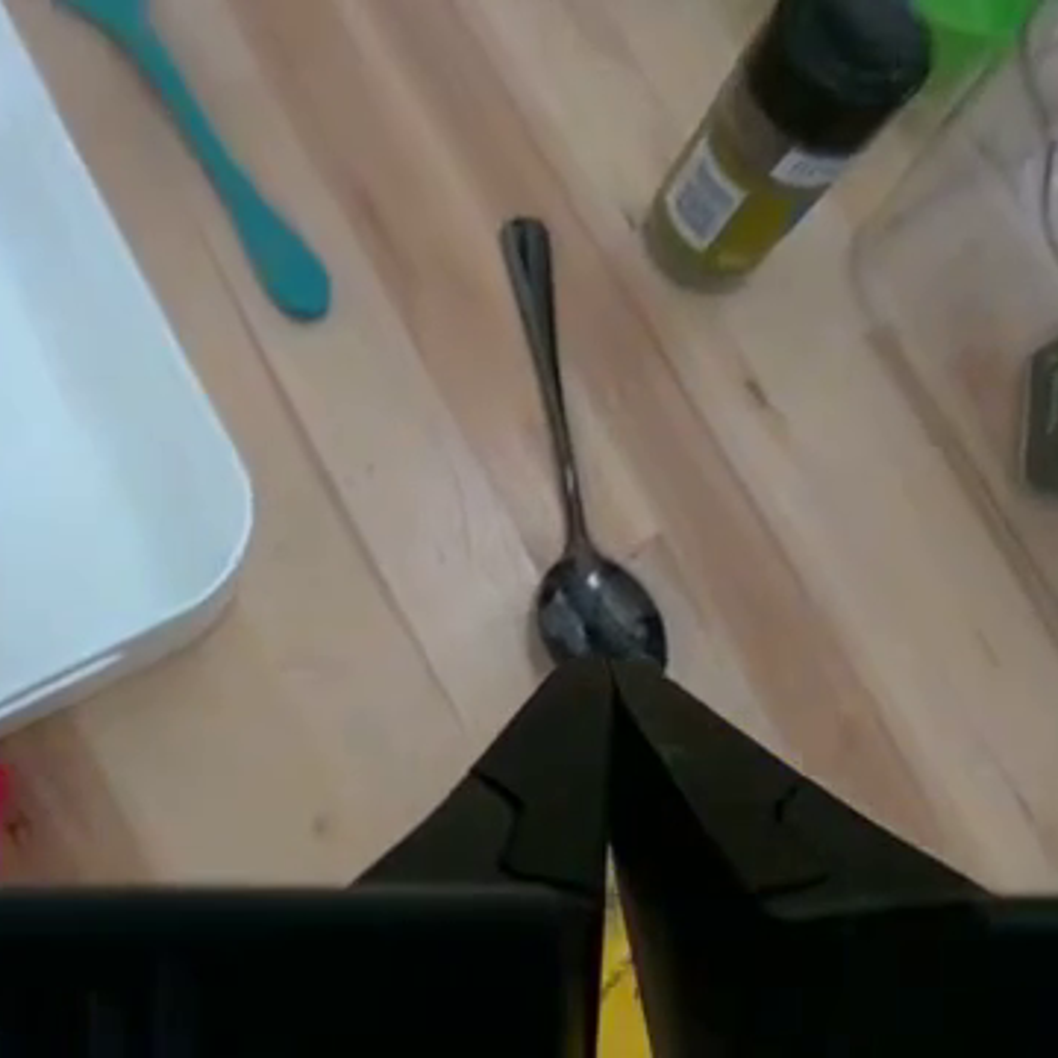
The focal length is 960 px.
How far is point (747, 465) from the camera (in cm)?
33.0
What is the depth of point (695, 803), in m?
0.069
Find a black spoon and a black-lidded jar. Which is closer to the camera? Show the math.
Black spoon: pixel (595, 606), depth ~ 28.5 cm
Black-lidded jar: pixel (836, 57), depth ~ 24.3 cm
Comparison: 24.3 < 28.5
Closer: black-lidded jar
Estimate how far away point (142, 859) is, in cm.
26.0
